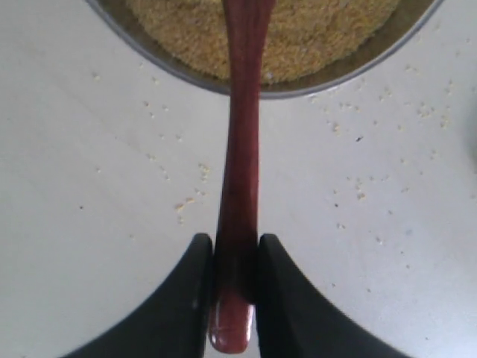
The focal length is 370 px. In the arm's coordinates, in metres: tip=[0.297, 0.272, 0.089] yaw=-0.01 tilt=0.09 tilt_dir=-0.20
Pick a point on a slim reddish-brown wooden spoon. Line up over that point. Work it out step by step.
Slim reddish-brown wooden spoon: at (247, 16)
Spot straight below the gripper: (235, 260)
Offset right in the picture ~ 0.003 m
Offset up in the picture ~ 0.074 m
Picture right, in the arm's axes = (cos(yaw), sin(yaw)) = (cos(-0.01), sin(-0.01)) = (1.000, -0.010)
Picture up, in the arm's axes = (-sin(yaw), cos(yaw)) = (0.010, 1.000)
Move = offset right * picture right + offset up * picture up = 0.003 * (1.000, -0.010) + 0.074 * (0.010, 1.000) = (0.004, 0.074) m
Goal = tip + move = (0.297, 0.272) + (0.004, 0.074) = (0.301, 0.346) m
Length of the move = sqrt(0.004**2 + 0.074**2) = 0.074 m
Lined up to begin with (within 0.02 m)? 0.074 >= 0.02, so no
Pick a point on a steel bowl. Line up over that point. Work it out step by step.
Steel bowl: at (411, 14)
Spot straight below the gripper: (235, 260)
Offset right in the picture ~ 0.064 m
Offset up in the picture ~ 0.077 m
Picture right, in the arm's axes = (cos(yaw), sin(yaw)) = (cos(-0.01), sin(-0.01)) = (1.000, -0.010)
Picture up, in the arm's axes = (-sin(yaw), cos(yaw)) = (0.010, 1.000)
Move = offset right * picture right + offset up * picture up = 0.064 * (1.000, -0.010) + 0.077 * (0.010, 1.000) = (0.065, 0.076) m
Goal = tip + move = (0.297, 0.272) + (0.065, 0.076) = (0.362, 0.348) m
Length of the move = sqrt(0.065**2 + 0.076**2) = 0.100 m
Lined up to begin with (within 0.02 m)? 0.100 >= 0.02, so no
